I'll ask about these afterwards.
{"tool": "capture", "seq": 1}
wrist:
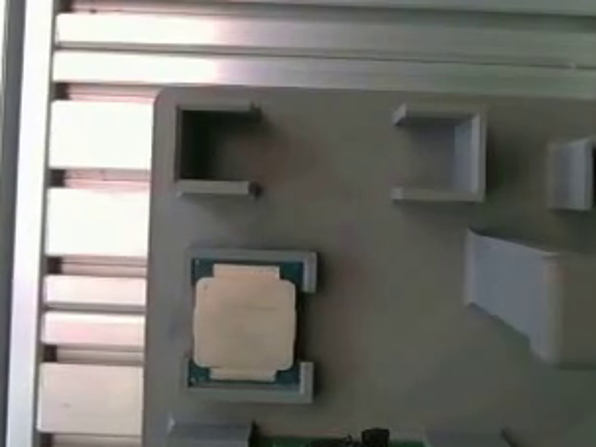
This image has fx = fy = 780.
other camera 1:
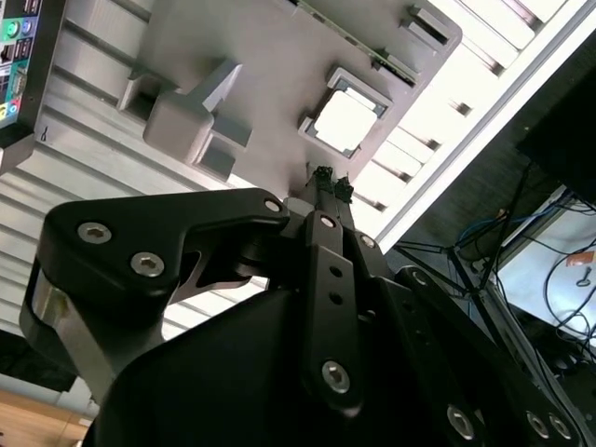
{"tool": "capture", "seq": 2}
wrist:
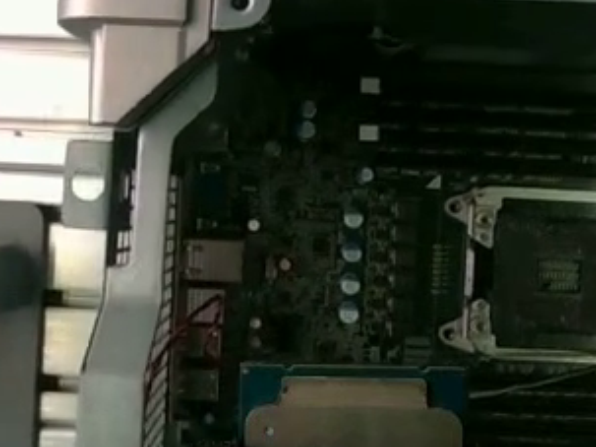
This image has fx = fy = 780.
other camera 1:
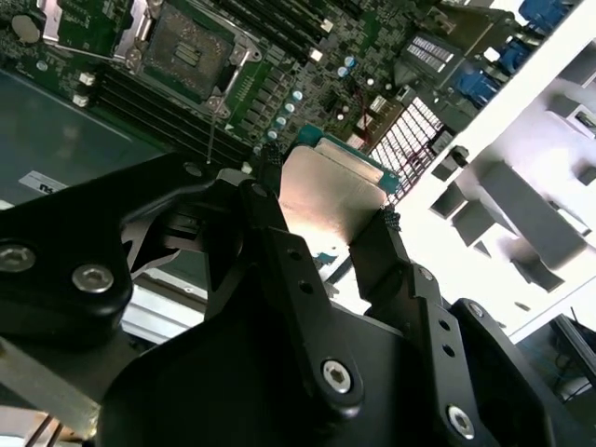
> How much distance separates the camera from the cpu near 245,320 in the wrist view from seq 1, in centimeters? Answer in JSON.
{"value_cm": 33.6}
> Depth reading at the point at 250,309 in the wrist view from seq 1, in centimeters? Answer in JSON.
{"value_cm": 33.6}
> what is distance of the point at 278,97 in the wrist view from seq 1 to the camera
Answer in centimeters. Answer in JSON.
{"value_cm": 34.8}
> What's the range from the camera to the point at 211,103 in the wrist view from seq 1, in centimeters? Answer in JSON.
{"value_cm": 31.6}
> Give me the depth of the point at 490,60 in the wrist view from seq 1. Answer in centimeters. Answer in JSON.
{"value_cm": 35.2}
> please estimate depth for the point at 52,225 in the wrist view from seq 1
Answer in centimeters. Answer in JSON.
{"value_cm": 35.9}
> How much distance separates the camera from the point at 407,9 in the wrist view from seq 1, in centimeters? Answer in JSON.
{"value_cm": 35.2}
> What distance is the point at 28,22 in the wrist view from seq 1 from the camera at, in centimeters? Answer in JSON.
{"value_cm": 35.3}
